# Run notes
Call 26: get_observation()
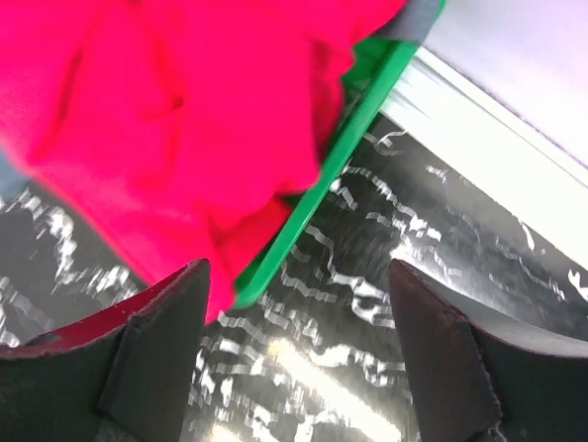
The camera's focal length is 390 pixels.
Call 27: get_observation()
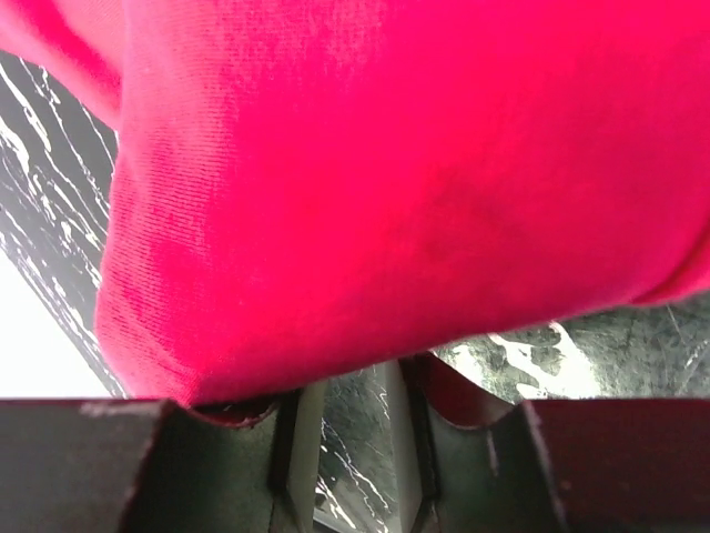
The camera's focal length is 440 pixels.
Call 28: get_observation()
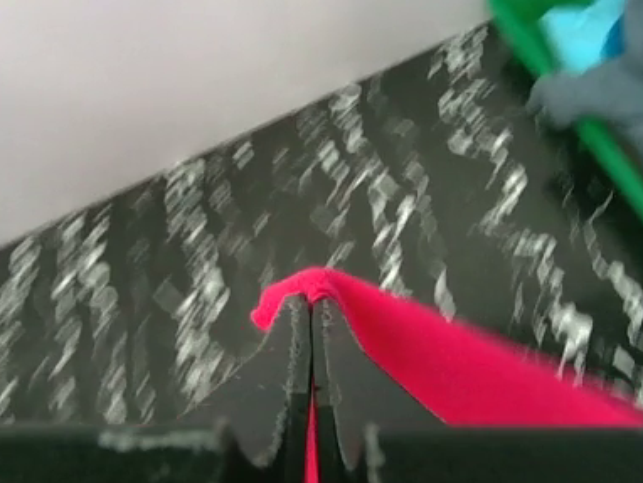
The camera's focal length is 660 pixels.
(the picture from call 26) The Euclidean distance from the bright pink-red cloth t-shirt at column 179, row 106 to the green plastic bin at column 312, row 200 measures 10 cm.
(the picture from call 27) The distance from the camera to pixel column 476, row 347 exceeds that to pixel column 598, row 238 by 6 cm.
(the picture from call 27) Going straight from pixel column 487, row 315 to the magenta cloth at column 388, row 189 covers 3 cm.
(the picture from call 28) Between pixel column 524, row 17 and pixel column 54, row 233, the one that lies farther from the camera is pixel column 54, row 233.
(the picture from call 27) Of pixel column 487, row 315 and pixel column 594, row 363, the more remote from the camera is pixel column 594, row 363.
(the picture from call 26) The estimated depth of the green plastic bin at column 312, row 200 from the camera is 25 cm.
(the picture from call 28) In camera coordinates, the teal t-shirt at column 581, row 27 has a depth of 61 cm.
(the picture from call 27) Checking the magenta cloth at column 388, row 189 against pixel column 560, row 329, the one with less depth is the magenta cloth at column 388, row 189.
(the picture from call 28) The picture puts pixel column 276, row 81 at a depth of 73 cm.
